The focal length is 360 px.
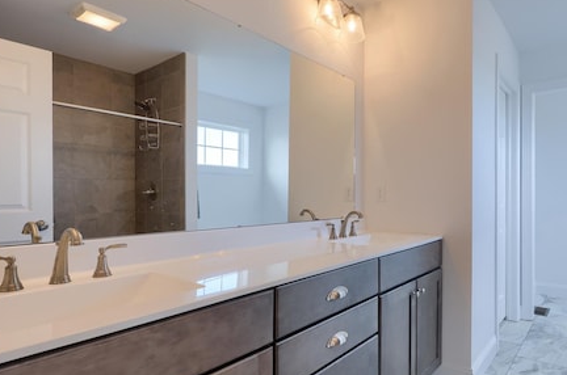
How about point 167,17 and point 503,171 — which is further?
point 503,171

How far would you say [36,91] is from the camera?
1.16m

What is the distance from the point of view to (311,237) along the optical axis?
79.6 inches

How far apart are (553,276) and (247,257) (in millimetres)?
3815

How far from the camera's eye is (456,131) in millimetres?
1979

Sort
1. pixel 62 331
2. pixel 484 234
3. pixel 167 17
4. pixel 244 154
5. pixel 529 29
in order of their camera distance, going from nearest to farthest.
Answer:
pixel 62 331 < pixel 167 17 < pixel 244 154 < pixel 484 234 < pixel 529 29

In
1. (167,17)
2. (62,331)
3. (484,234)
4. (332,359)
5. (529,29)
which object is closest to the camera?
(62,331)

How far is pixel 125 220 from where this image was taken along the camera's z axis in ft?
4.29

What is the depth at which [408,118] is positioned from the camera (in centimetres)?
218

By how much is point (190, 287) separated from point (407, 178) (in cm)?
159

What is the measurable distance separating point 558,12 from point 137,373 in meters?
3.16

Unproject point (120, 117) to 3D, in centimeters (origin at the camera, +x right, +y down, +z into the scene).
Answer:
(-56, -24, 133)

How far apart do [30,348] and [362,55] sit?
2328 millimetres

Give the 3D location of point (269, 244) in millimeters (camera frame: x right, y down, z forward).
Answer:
(-60, 290, 1794)

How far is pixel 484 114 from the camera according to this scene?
214 cm

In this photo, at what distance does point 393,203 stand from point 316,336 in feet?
4.21

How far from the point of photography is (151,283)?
1.15m

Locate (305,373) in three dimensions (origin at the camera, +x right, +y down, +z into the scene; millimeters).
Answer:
(74, 602, 1126)

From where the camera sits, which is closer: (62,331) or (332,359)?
(62,331)

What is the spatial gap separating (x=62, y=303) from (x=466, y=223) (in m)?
1.88

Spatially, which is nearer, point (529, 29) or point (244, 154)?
point (244, 154)

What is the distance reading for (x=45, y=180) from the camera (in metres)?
1.16

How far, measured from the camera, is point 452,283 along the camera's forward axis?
6.47 ft
